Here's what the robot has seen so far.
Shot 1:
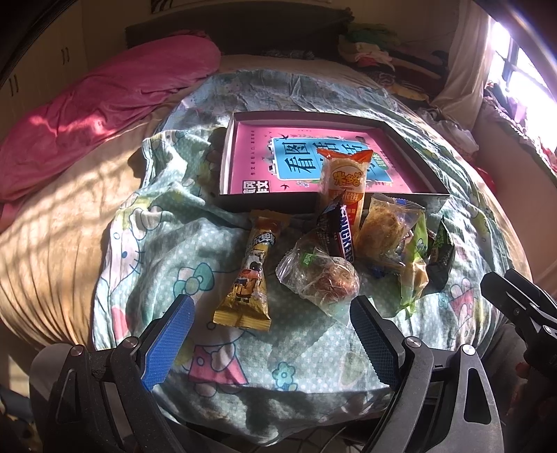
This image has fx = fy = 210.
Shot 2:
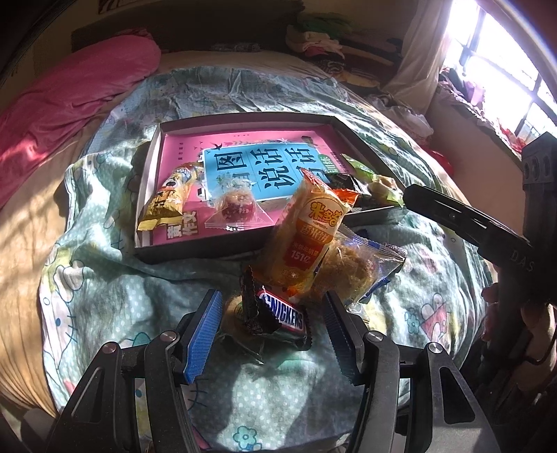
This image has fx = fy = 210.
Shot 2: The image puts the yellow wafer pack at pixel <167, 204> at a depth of 15.7 centimetres.
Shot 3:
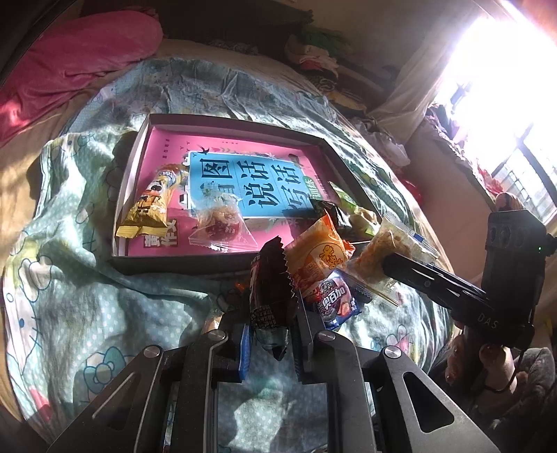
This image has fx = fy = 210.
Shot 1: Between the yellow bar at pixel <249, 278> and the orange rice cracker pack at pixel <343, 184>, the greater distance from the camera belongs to the orange rice cracker pack.
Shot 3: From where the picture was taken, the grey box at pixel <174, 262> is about 14.1 centimetres away.
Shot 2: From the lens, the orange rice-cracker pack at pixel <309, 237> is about 15.2 centimetres away.
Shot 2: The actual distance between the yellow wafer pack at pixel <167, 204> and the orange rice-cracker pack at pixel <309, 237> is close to 11.4 centimetres.
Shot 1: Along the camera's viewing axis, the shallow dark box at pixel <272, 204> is 21.1 centimetres out.
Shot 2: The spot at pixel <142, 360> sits 6.4 centimetres from the camera.
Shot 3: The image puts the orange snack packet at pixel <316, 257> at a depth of 16.0 centimetres.
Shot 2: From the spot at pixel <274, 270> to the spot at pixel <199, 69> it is 61.6 centimetres.
